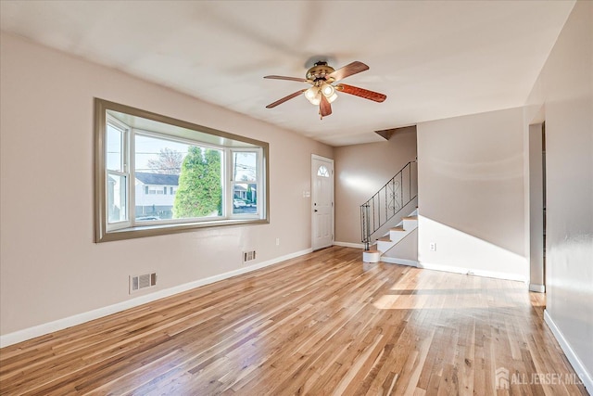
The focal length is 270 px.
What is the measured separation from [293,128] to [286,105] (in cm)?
129

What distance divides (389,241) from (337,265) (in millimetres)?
1129

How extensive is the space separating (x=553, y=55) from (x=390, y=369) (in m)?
2.94

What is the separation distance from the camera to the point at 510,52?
2451 mm

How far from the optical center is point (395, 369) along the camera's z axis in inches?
73.8

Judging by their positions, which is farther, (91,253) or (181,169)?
(181,169)

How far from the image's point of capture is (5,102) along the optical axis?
7.14ft

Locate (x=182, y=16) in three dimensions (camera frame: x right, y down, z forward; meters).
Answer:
(-0.84, -1.34, 1.98)

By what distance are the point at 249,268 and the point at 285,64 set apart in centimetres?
308

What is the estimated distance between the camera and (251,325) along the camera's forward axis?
2.52 meters

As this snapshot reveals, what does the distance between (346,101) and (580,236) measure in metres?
2.73

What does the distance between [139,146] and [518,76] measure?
4571mm

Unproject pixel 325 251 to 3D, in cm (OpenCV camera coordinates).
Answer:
(65, 119, 596)

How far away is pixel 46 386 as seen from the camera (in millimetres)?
1721

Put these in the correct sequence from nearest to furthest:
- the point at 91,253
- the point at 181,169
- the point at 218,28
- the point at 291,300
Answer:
1. the point at 218,28
2. the point at 91,253
3. the point at 291,300
4. the point at 181,169

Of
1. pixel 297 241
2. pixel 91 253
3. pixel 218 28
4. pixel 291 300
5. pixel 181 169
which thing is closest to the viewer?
pixel 218 28

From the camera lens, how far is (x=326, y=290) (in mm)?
3480

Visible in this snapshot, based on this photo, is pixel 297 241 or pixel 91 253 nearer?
pixel 91 253

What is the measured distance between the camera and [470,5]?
1851 mm

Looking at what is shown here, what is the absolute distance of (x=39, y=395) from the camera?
164 cm

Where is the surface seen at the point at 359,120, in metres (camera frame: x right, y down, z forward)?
(1.05, -1.31, 4.51)

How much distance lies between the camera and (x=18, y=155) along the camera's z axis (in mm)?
2242

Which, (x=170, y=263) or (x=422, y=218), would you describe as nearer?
(x=170, y=263)
